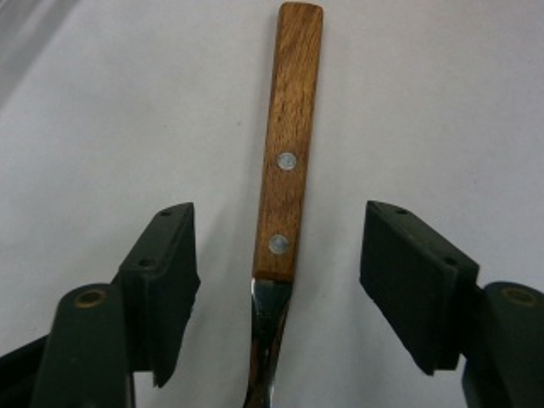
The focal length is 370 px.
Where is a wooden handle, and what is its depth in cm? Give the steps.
Position in the image: (293, 148)
Edges: (266, 139), (308, 144)
Size in pixels = sqrt((308 - 266)^2 + (144 - 139)^2) = 42 px
Physical size: about 1.4 cm
Distance = focal length * physical size / size in pixels = 370 * 1.4 / 42 = 12.3 cm
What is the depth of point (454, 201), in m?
0.130
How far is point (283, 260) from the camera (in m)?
0.112
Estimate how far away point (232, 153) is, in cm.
12.9
